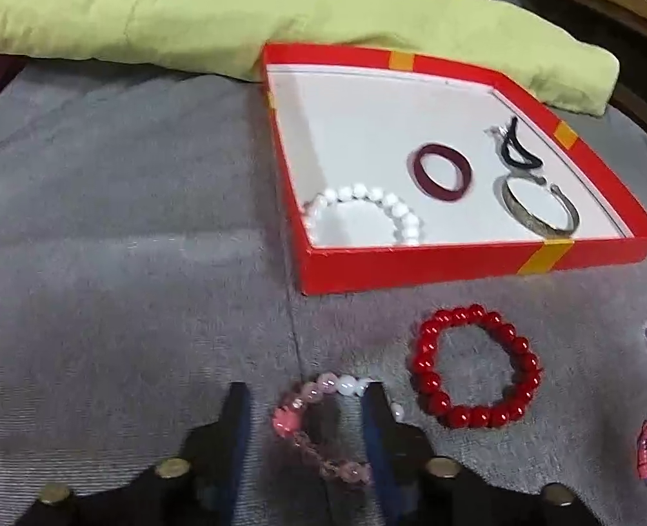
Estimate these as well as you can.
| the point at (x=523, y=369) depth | 160mm |
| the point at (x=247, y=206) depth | 219mm |
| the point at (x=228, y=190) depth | 227mm |
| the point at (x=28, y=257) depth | 173mm |
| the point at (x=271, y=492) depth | 119mm |
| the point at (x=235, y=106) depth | 303mm |
